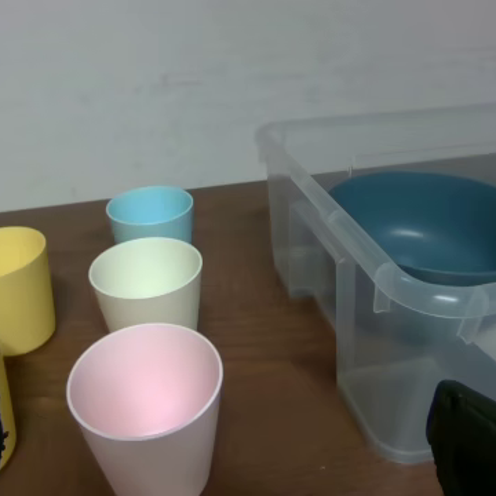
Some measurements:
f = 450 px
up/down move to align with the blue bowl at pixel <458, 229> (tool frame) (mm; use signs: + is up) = -84
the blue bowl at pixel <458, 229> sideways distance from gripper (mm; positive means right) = 222
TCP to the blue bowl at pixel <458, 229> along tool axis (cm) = 29
